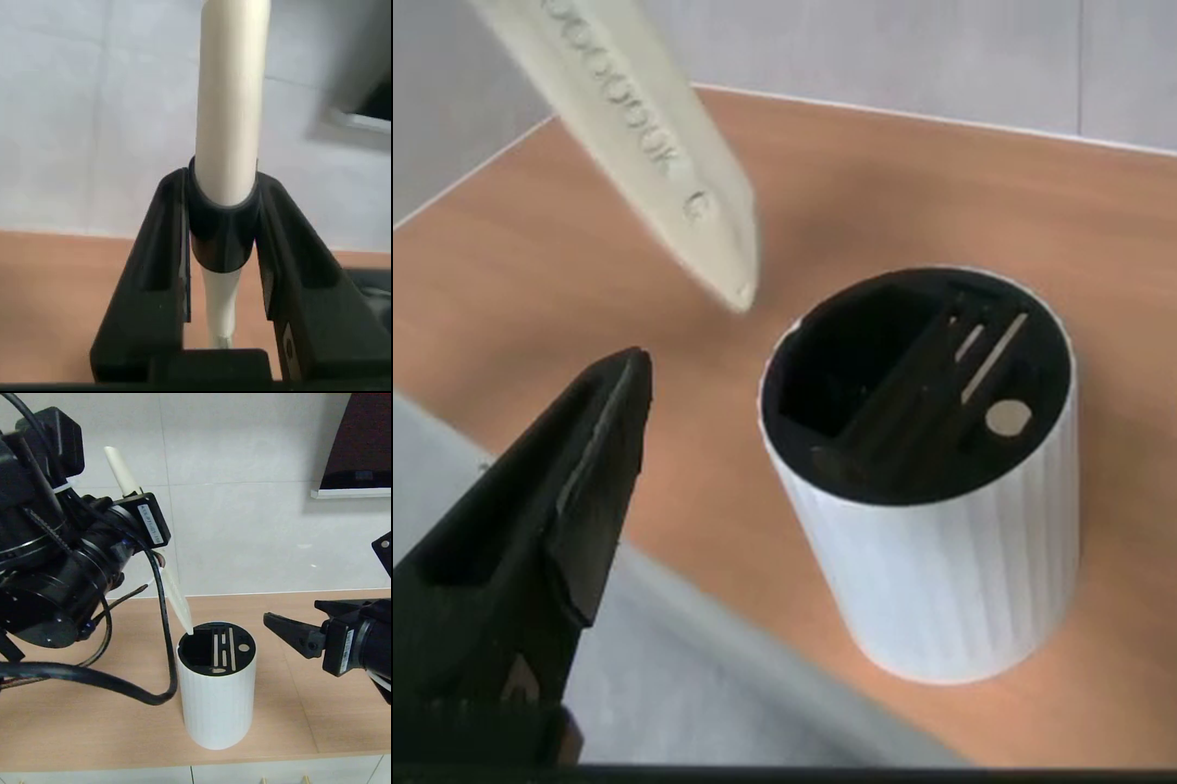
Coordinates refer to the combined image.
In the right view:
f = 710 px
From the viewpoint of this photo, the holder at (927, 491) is 28.3 centimetres away.
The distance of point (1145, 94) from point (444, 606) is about 73.8 centimetres.
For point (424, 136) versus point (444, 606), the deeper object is point (424, 136).
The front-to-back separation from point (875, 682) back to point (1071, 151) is 30.2 centimetres.
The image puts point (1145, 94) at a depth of 63.2 centimetres.
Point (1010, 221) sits 67.6 centimetres from the camera.
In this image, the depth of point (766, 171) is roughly 85.7 centimetres.
